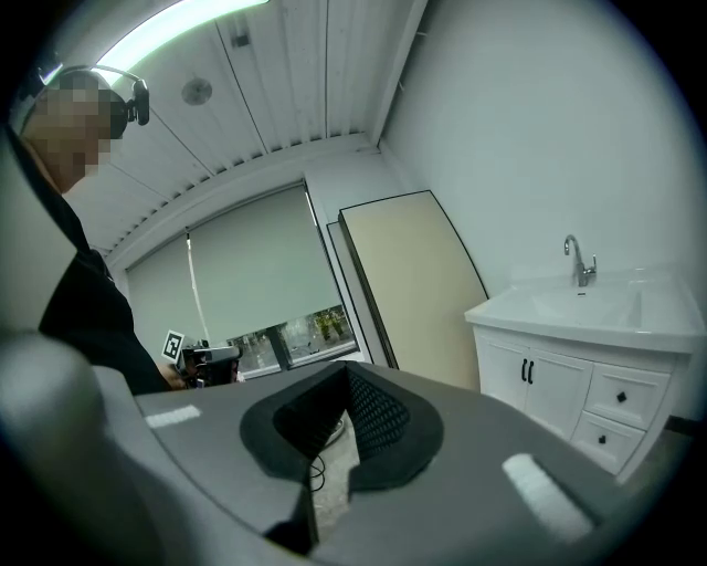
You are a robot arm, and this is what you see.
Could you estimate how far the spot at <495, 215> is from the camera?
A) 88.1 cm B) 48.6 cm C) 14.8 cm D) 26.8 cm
A
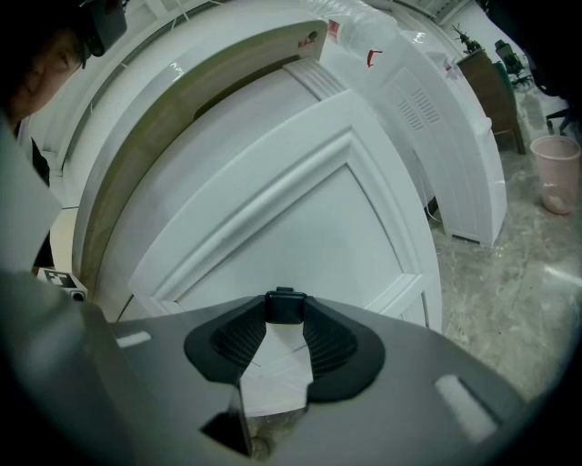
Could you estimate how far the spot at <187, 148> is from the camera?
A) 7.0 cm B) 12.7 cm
B
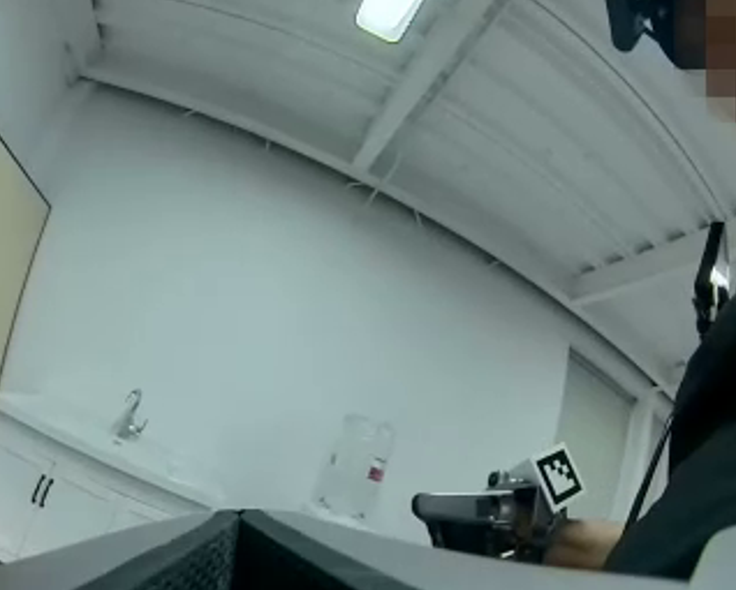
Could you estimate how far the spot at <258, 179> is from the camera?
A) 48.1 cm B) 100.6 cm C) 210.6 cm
C
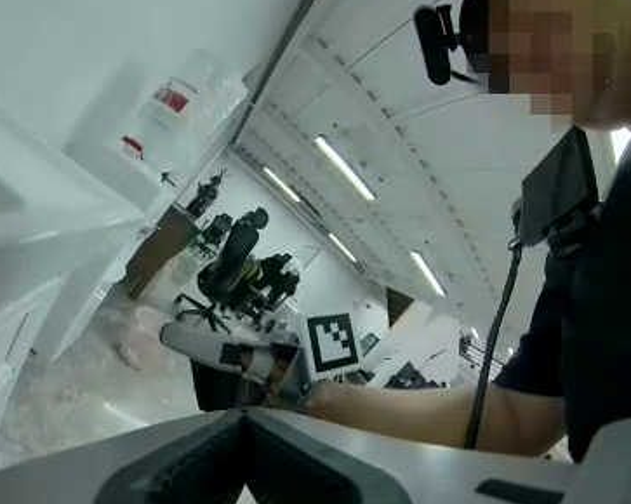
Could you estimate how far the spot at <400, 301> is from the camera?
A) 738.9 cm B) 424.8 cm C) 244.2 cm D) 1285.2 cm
A
